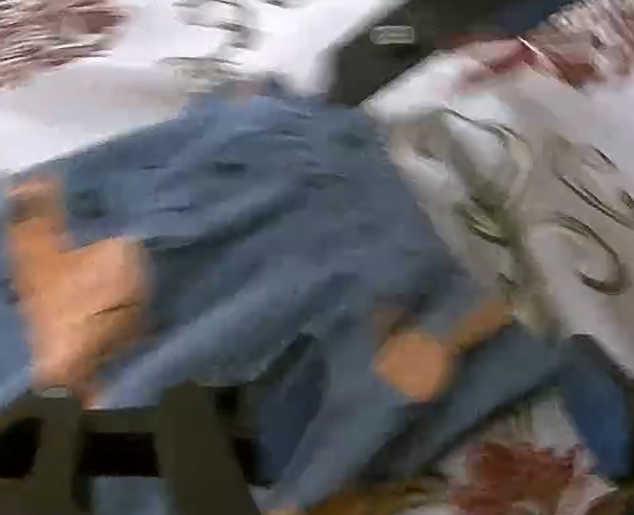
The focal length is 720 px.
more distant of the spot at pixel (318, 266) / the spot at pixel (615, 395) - the spot at pixel (318, 266)
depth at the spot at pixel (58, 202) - 21.7 centimetres
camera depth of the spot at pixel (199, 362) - 17.6 centimetres
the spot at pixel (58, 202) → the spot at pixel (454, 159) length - 12.9 centimetres
